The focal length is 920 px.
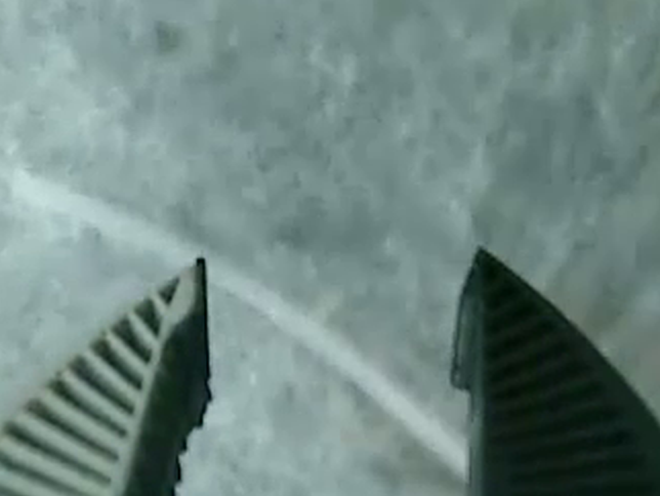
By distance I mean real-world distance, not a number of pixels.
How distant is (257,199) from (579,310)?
1.96 inches

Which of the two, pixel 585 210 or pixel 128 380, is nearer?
pixel 128 380

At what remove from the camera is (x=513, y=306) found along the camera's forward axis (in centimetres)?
11.4

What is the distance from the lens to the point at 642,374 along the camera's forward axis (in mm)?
140

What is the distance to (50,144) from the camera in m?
0.13

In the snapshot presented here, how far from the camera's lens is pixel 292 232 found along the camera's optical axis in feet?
0.45

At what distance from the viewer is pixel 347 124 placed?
0.13 meters

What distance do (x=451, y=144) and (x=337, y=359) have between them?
37mm

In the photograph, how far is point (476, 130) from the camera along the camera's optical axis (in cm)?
13.1

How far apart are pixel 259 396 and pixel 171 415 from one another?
3.2 centimetres

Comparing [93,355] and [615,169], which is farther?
[615,169]

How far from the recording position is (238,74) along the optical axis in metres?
0.13

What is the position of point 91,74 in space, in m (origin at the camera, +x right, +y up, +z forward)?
(-0.034, 0.025, 0.130)

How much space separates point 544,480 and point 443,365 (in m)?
0.05

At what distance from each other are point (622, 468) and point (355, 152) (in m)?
0.06

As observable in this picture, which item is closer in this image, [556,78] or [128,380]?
[128,380]

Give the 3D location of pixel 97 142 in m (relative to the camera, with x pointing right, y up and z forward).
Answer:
(-0.034, 0.015, 0.133)

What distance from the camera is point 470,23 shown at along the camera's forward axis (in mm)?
127

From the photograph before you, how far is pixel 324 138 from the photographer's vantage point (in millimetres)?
132

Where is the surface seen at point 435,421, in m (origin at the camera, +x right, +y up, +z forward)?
(0.016, -0.026, 0.143)
